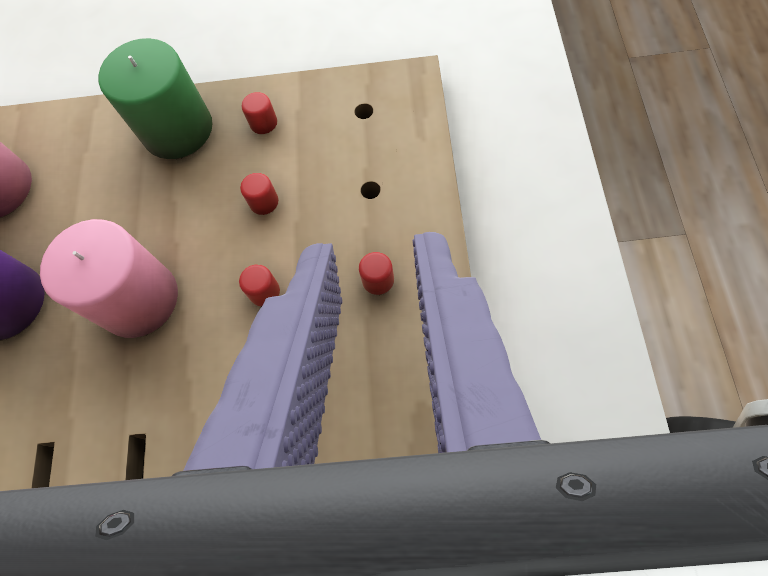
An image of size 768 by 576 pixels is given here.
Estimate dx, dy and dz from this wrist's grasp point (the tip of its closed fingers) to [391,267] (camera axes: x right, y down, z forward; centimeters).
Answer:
(0.6, -0.1, 2.3)

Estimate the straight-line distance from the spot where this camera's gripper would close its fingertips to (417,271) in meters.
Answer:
0.035

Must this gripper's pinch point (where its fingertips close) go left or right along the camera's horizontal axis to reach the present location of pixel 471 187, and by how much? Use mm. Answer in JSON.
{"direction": "right", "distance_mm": 46}

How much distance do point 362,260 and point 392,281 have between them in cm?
1.7

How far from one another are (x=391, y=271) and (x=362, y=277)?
0.012 meters

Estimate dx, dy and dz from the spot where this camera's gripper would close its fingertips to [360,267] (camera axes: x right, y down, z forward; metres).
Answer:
(-0.007, -0.001, 0.023)

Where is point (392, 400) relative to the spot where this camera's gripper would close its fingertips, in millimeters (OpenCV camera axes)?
(6, 52, 17)

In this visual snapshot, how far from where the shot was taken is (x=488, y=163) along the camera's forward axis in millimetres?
282

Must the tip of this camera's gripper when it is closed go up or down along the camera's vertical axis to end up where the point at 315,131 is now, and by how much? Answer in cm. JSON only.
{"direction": "up", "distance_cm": 6.9}

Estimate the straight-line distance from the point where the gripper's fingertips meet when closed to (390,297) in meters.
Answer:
0.035

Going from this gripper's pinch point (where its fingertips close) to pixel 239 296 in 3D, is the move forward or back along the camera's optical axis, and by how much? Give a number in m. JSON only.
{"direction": "forward", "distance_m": 0.038}

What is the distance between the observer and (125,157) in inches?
10.93

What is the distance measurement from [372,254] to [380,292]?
0.058ft

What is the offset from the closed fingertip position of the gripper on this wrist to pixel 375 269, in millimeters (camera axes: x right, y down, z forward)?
(-1, 0, 22)

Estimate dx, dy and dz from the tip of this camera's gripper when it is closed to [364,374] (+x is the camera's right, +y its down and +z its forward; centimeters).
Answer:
(-0.5, 4.2, 2.2)

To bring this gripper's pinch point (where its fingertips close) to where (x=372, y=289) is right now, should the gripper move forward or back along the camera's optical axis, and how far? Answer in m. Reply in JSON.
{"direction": "forward", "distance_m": 0.029}

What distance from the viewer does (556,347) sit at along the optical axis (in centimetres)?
24.6

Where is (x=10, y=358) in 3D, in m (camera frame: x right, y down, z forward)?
(-0.161, 0.030, 0.243)

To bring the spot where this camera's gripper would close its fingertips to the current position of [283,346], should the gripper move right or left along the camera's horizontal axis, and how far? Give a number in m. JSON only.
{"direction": "left", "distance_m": 0.021}

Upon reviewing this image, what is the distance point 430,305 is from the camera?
14.7 centimetres
